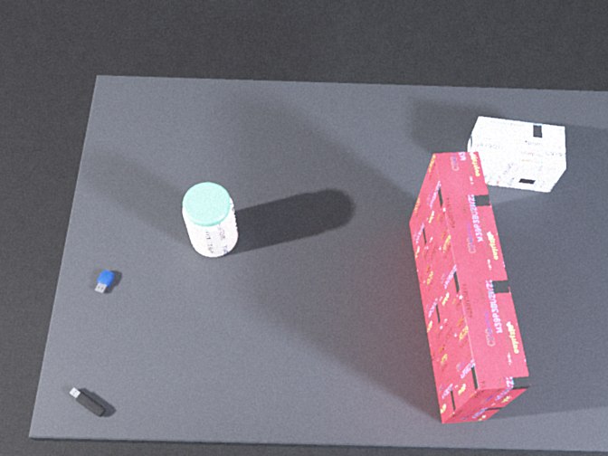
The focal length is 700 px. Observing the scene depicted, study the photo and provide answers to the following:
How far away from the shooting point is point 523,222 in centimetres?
103.5

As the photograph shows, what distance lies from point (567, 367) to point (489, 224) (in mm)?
268

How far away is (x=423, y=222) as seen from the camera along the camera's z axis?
936mm

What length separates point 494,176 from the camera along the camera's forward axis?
40.94 inches

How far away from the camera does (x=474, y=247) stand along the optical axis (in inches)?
31.60

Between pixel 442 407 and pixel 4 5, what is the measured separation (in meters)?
1.93

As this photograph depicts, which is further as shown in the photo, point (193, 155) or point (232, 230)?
point (193, 155)

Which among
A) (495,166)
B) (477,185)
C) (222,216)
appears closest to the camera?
(477,185)

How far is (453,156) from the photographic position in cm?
85.5

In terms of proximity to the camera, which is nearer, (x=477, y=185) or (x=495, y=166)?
(x=477, y=185)

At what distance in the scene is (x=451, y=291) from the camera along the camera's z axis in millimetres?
818

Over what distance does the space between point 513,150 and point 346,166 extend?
9.71 inches

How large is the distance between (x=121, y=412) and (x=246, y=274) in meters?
0.25

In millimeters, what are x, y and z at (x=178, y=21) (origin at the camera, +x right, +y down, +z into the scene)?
(-387, -639, 2170)

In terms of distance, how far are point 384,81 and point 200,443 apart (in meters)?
1.43

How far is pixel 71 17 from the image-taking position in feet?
7.12

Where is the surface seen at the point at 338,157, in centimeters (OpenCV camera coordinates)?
(5.4, -10.8, 107.8)

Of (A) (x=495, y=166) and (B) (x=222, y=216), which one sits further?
(A) (x=495, y=166)

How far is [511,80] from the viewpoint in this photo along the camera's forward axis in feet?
6.87

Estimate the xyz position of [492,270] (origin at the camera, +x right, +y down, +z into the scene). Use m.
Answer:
(0.213, 0.049, 0.790)

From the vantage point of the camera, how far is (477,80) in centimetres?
209.3

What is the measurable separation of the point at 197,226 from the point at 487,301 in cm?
38.2

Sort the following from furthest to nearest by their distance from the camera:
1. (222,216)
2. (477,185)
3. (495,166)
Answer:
(495,166) > (222,216) > (477,185)
